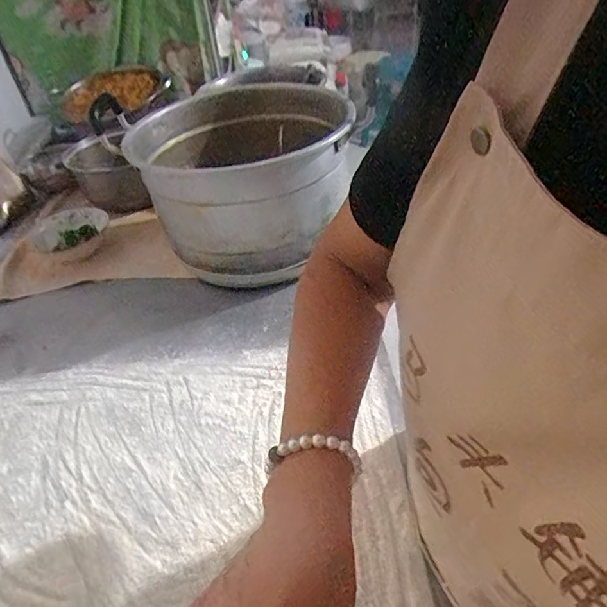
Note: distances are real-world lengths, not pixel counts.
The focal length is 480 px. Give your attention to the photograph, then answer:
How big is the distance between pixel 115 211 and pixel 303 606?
89.4 centimetres

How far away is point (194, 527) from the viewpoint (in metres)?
0.49

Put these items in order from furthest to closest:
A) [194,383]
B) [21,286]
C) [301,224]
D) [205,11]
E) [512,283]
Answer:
[205,11] → [21,286] → [301,224] → [194,383] → [512,283]

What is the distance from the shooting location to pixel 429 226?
25.8 cm

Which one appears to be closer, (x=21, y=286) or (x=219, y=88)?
(x=21, y=286)

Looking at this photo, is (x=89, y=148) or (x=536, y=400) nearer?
(x=536, y=400)

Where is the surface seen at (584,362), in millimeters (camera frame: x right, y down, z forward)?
(98, 21, 169)

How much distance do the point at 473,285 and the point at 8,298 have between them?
841 mm

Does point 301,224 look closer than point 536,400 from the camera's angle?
No

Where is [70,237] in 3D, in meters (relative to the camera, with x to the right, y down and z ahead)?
(-0.440, -0.125, 0.913)

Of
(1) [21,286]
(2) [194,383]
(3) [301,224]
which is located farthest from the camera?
(1) [21,286]

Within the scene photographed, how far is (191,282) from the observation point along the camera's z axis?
81.7 cm

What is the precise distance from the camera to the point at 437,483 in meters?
0.29

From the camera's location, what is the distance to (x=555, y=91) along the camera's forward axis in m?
0.20

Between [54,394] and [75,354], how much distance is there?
7.8 centimetres

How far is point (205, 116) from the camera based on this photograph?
897mm

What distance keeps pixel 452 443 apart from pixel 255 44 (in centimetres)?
234.8

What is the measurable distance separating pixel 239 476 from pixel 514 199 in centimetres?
43.5

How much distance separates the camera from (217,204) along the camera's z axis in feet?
2.18

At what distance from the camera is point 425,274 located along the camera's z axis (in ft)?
0.86

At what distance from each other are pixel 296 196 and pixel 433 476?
46.6 centimetres

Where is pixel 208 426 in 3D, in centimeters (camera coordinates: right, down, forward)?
(-11.4, 14.8, 58.4)

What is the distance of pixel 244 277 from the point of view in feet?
2.48
